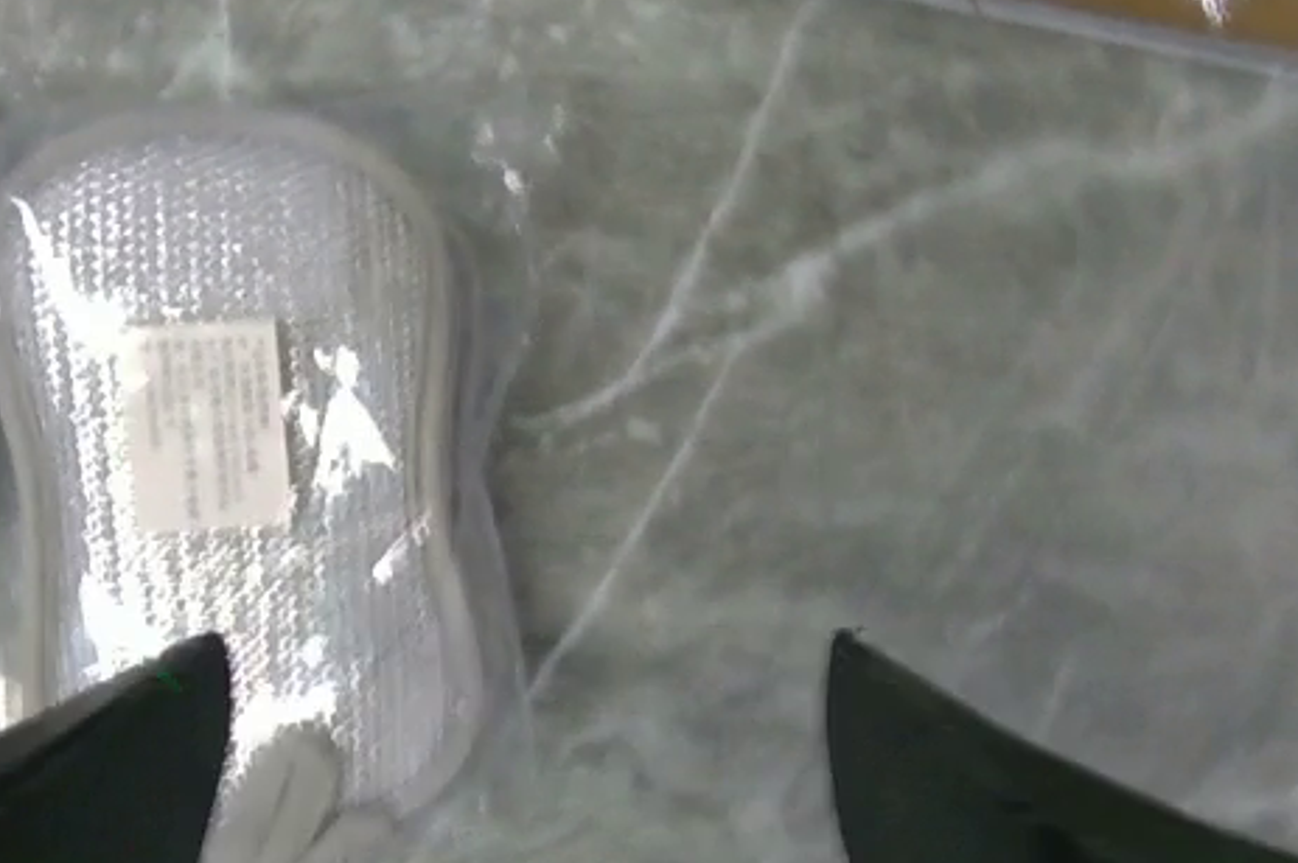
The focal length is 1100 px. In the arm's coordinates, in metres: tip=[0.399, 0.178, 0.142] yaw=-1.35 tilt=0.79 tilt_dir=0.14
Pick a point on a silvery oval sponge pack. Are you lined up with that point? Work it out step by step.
Silvery oval sponge pack: pixel (222, 315)
Spot straight below the gripper: (507, 577)
Error right in the image: about -0.055 m
Error up in the image: about 0.055 m
Image right, in the arm's axes = (cos(yaw), sin(yaw)) = (cos(-1.35), sin(-1.35)) = (0.219, -0.976)
Image up, in the arm's axes = (-sin(yaw), cos(yaw)) = (0.976, 0.219)
Move = error right * image right + error up * image up = -0.055 * (0.219, -0.976) + 0.055 * (0.976, 0.219) = (0.042, 0.066) m
Goal = tip + move = (0.399, 0.178) + (0.042, 0.066) = (0.441, 0.244) m
Length of the move = sqrt(0.042^2 + 0.066^2) = 0.078 m
Lined up (within 0.02 m)? 0.078 >= 0.02, so no
